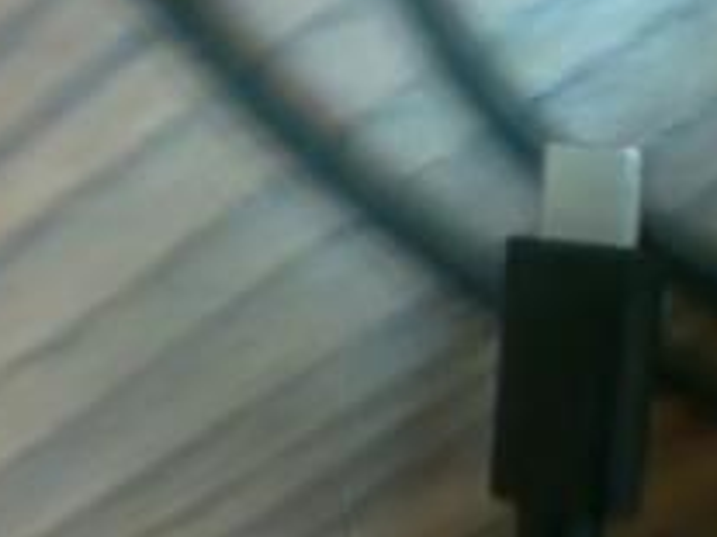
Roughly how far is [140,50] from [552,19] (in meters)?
0.04

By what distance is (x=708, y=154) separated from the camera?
10.3cm

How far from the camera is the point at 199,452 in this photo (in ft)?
0.38

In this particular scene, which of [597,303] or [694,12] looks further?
[694,12]

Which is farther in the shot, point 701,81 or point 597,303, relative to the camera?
point 701,81

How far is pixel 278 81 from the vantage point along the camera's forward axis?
11.4 cm

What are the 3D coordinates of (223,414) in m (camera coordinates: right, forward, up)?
(-0.013, 0.116, -0.015)

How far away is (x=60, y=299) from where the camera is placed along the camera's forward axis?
0.395 feet

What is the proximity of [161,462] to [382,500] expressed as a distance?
0.02 metres

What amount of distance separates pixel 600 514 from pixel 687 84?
1.70 inches

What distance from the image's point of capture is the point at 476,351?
0.11 meters

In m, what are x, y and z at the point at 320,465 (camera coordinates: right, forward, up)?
(-0.003, 0.113, -0.020)

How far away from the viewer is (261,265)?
115mm

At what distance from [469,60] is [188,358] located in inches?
1.60

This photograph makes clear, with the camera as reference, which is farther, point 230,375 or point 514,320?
point 230,375

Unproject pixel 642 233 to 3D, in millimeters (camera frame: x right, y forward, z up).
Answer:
(27, 104, 3)

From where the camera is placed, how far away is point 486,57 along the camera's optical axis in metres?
0.11

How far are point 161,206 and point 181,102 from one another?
10mm

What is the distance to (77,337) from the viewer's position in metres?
0.12

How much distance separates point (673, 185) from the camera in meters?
0.10
